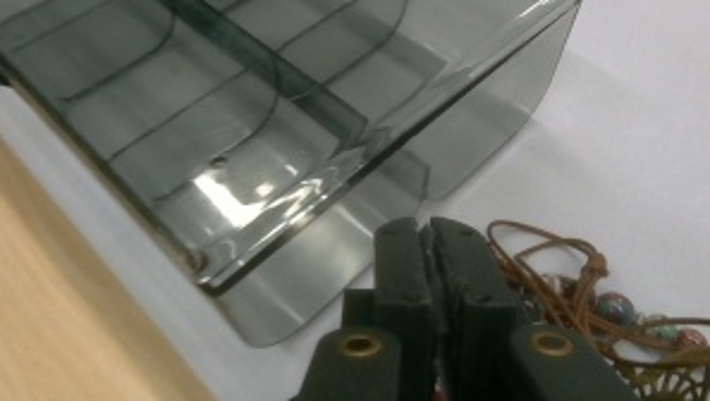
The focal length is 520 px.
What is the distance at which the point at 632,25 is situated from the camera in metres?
0.20

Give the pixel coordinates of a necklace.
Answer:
(637, 323)

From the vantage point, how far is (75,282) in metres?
0.17

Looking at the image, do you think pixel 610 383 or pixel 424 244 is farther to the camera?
pixel 424 244

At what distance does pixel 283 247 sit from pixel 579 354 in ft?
0.18

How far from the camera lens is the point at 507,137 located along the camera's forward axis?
167 mm

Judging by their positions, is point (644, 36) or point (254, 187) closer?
point (254, 187)

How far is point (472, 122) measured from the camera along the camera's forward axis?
13.3cm

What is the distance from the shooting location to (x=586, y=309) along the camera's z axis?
0.371 feet

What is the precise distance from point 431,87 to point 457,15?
6.9 cm

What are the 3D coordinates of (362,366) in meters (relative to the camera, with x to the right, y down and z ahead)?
(0.001, 0.021, 0.063)

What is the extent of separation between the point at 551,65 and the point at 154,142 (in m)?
0.13

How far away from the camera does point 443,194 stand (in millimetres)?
154

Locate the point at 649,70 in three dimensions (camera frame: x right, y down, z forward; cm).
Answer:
(10.6, -4.7, 18.5)

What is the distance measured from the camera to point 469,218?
0.501ft

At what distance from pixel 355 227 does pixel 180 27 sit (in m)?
0.12

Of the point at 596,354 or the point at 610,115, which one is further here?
the point at 610,115

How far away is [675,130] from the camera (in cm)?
16.9
